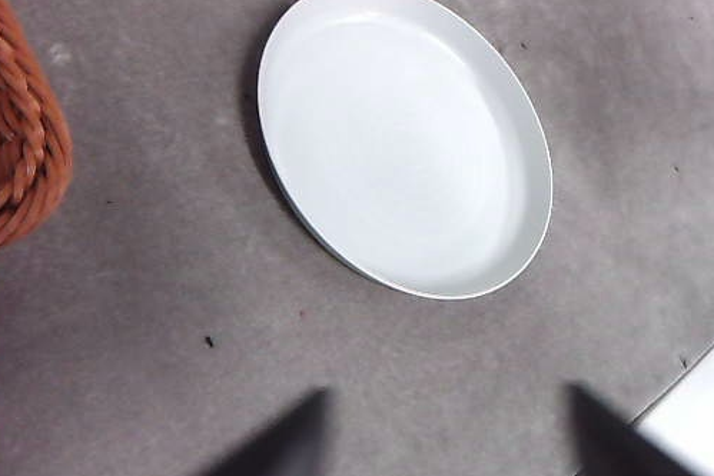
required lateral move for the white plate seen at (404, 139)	left
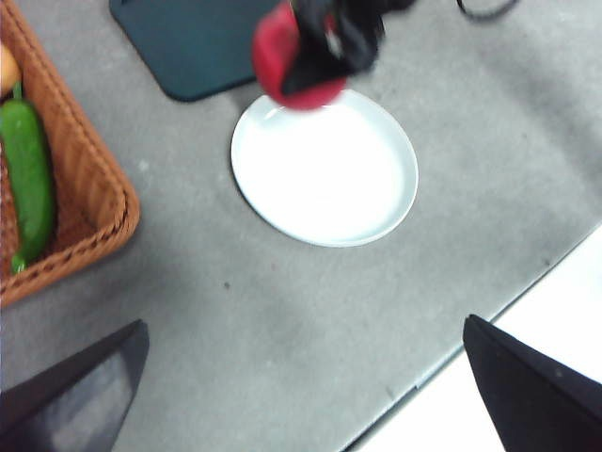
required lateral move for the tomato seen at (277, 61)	left
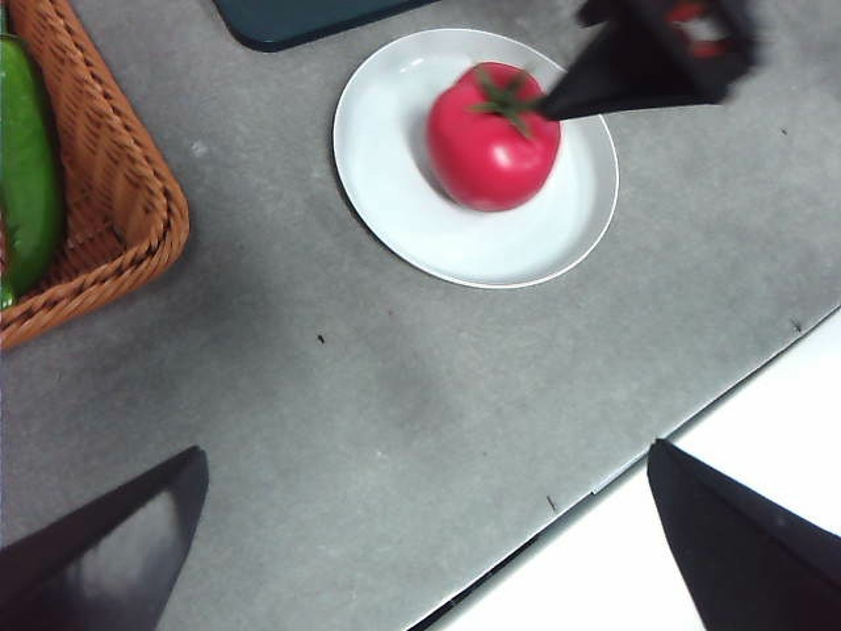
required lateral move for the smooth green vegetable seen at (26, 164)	left
